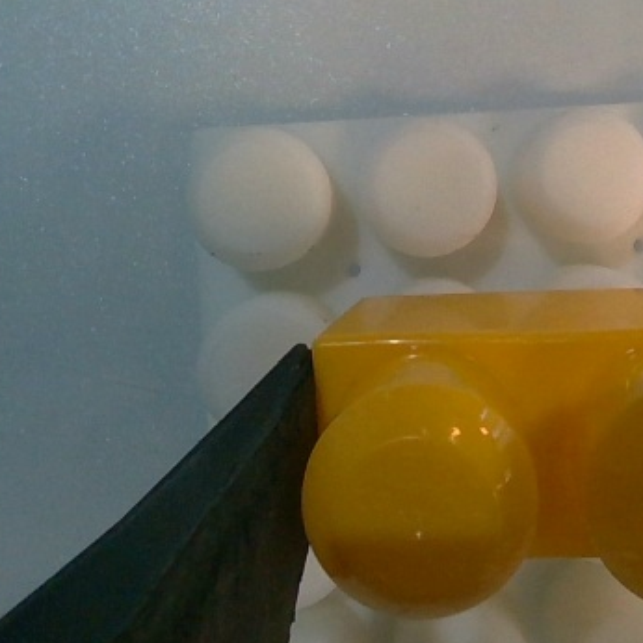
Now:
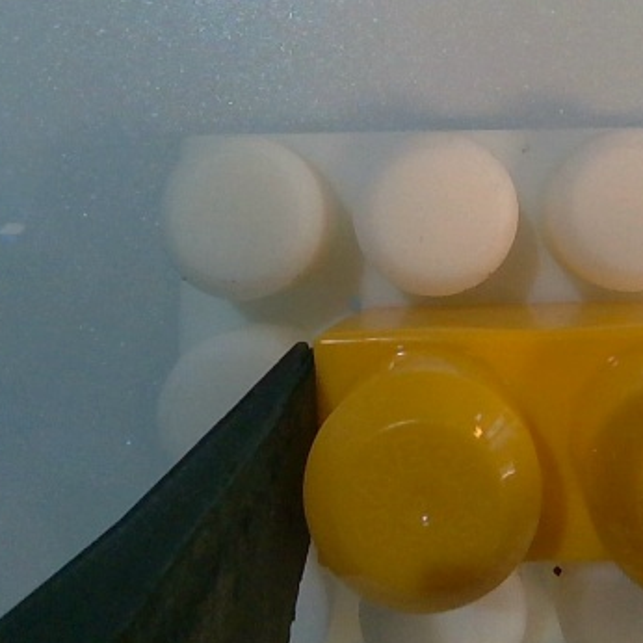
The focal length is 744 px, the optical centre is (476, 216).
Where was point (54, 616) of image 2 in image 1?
on the gripper
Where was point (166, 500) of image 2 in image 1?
on the gripper
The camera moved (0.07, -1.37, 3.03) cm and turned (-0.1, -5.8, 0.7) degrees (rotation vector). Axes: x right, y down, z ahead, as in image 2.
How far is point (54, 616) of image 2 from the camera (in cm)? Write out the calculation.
In image 1: it moves with the camera, so can't triangulate
Estimated depth ~ 5.7 cm
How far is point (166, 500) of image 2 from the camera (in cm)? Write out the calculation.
In image 1: it moves with the camera, so can't triangulate
Estimated depth ~ 6.9 cm
